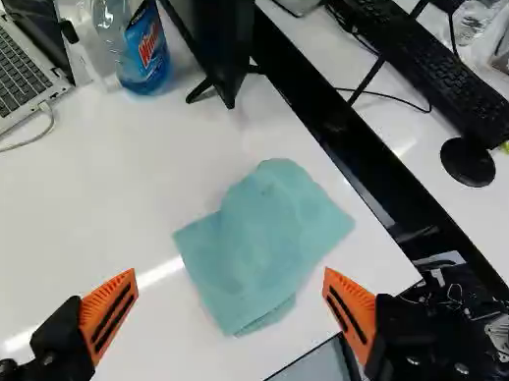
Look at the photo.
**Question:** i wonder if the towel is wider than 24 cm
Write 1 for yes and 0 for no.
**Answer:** 0

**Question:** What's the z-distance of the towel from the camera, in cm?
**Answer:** 31.8 cm

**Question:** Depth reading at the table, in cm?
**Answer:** 35.3 cm

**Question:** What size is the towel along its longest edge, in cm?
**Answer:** 23.0 cm

